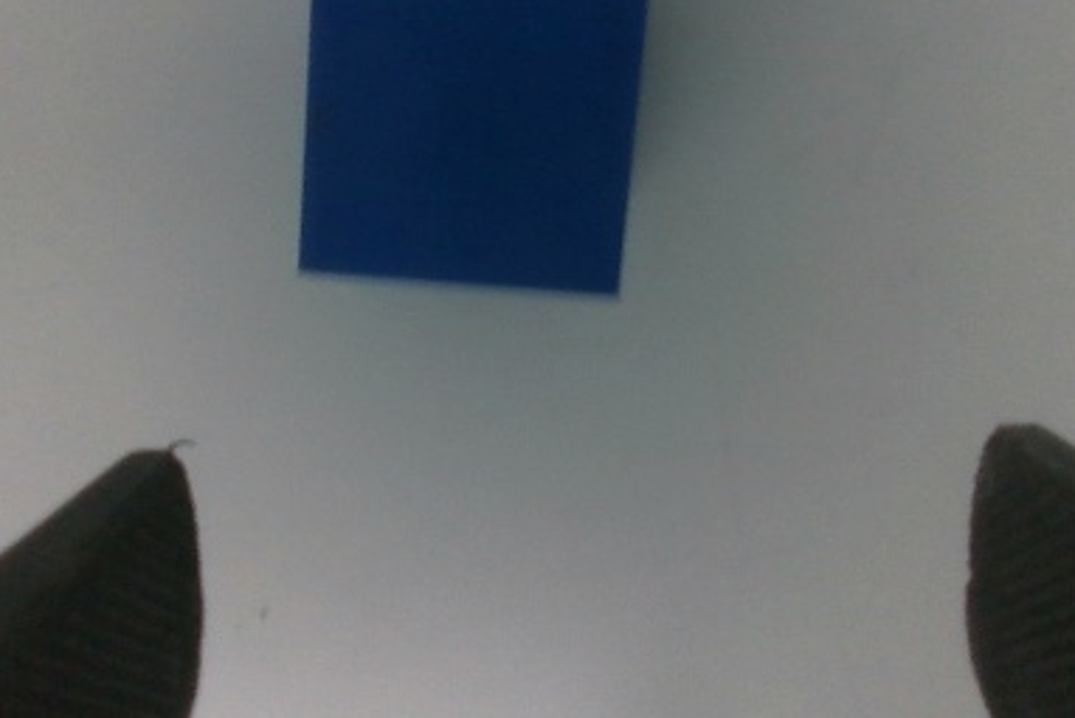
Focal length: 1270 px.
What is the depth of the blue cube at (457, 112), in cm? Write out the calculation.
Actual size ~ 4.8 cm
Edges: (306, 101), (635, 126)
Apparent size = sqrt((635 - 306)**2 + (126 - 101)**2) = 330 px
Depth = focal length * actual size / apparent size = 1270 * 4.8 / 330 = 18.5 cm
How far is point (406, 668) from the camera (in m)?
0.269
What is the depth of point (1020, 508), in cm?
10.7
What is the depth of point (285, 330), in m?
0.251
